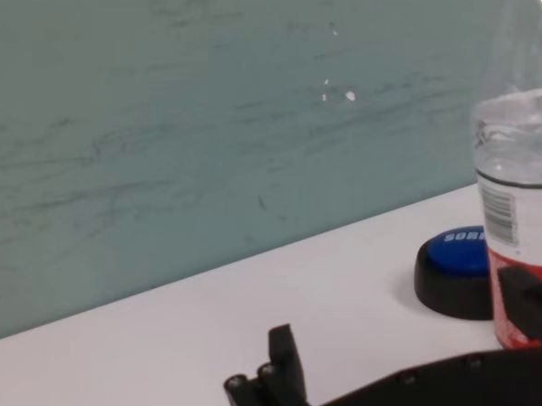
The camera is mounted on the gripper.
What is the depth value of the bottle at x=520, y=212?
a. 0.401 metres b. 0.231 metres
b.
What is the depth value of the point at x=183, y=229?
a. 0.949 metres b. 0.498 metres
b.
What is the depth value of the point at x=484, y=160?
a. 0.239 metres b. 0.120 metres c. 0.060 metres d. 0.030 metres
a.
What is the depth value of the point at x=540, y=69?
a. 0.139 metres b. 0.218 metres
b.
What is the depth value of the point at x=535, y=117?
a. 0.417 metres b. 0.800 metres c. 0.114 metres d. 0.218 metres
d.
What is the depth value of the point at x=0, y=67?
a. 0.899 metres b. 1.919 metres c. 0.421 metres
c.
